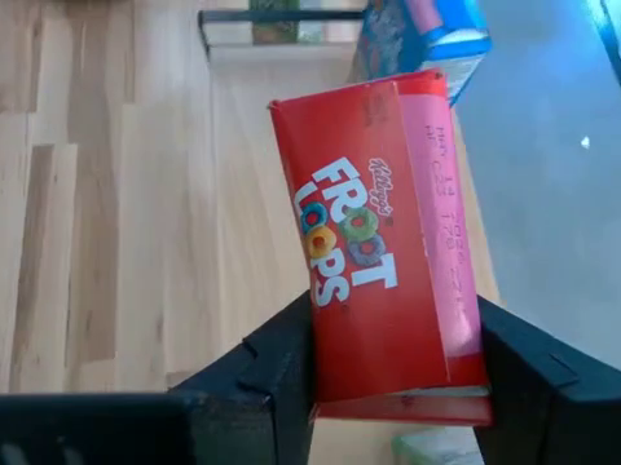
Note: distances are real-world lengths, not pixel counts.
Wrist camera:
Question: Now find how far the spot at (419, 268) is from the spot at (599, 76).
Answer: 2016 mm

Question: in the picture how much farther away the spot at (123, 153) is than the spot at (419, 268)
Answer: 392 mm

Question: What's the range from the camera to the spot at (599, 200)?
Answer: 1417 mm

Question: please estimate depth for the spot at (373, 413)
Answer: 80 mm

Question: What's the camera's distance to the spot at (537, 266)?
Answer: 1330 mm

